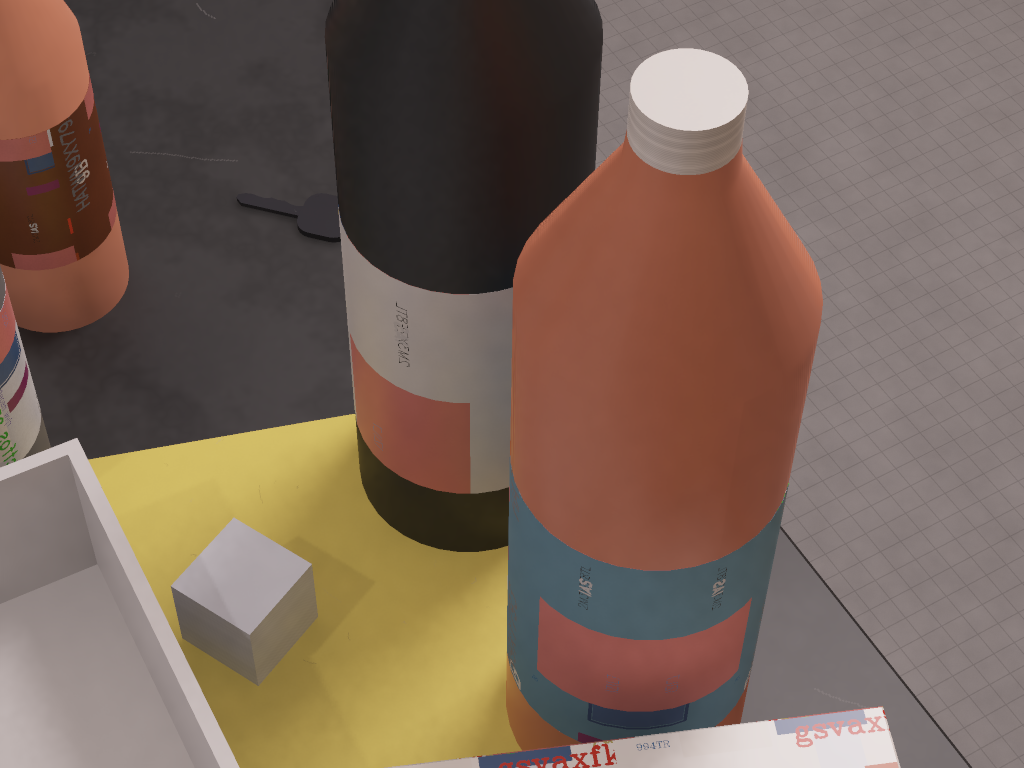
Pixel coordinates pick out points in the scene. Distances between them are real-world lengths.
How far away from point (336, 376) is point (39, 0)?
0.652 ft

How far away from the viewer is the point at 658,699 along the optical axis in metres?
0.681

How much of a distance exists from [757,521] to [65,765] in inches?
11.15

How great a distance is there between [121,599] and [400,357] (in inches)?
5.65

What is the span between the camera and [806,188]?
81.01 inches

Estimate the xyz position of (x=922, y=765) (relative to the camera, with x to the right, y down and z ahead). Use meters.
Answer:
(0.150, 0.139, 0.753)

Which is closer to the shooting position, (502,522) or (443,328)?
(443,328)

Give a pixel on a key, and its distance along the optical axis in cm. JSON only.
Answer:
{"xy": [307, 215], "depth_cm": 91.3}

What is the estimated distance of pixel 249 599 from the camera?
75.0 cm

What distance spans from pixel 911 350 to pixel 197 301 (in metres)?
1.162

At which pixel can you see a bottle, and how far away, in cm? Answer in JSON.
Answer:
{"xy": [653, 422], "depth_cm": 56.1}

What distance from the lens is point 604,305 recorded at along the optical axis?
551 mm

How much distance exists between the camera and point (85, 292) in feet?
2.828

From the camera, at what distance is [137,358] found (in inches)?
34.09

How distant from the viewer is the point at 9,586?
782mm

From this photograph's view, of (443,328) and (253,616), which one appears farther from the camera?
(253,616)

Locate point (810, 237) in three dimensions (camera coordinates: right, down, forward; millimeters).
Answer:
(292, -143, 2017)

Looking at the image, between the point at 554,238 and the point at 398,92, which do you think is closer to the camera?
the point at 554,238

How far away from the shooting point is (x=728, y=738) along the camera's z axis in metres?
0.662
